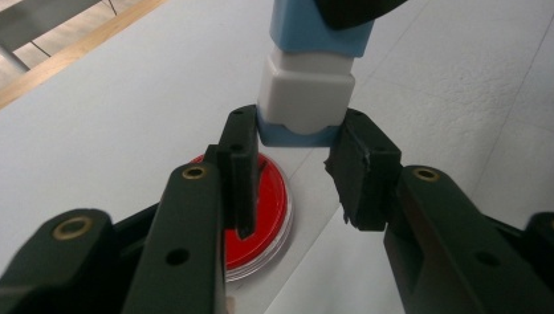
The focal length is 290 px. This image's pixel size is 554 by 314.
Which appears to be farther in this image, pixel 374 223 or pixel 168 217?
pixel 374 223

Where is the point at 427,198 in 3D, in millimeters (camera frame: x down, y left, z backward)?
(10, -35, -67)

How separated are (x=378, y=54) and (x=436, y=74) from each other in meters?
0.05

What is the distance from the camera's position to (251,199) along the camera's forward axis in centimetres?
8.1

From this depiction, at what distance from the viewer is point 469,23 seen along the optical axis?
24.3 cm

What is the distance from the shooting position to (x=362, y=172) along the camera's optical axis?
0.263 ft

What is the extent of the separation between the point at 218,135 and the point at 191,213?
0.506ft

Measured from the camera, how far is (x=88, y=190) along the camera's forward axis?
201 millimetres

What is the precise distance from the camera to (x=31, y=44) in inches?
55.64

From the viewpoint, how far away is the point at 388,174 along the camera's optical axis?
0.265 ft

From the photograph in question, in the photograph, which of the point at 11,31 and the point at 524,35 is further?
the point at 11,31

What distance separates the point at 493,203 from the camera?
5.90 inches

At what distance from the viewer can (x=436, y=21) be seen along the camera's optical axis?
0.824 feet

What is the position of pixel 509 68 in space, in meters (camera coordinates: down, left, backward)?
(-0.064, -0.166, -0.205)

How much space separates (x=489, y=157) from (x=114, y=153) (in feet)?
0.83

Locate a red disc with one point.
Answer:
(263, 203)

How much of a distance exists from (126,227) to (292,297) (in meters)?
0.10
